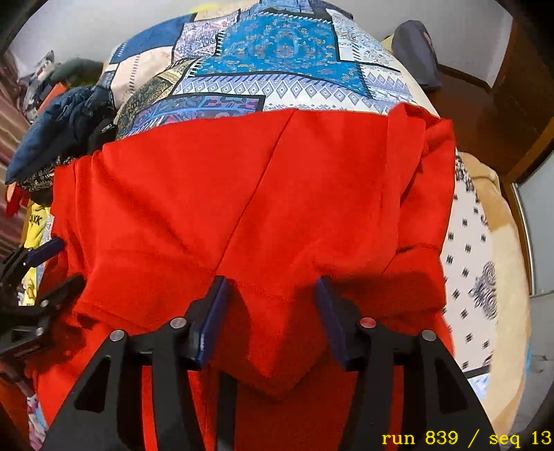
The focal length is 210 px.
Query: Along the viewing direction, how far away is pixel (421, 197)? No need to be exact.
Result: 0.12 meters, roughly.
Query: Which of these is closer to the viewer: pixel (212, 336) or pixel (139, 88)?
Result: That would be pixel (212, 336).
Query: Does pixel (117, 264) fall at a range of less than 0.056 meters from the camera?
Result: No.
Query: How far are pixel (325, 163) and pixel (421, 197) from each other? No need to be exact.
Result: It comes to 0.07 meters.
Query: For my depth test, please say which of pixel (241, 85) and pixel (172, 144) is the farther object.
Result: pixel (241, 85)
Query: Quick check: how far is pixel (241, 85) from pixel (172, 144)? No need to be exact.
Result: Looks like 0.13 meters.
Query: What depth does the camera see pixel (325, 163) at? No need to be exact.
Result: That's 0.13 meters.
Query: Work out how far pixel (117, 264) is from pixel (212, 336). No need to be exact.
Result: That's roughly 0.11 meters.
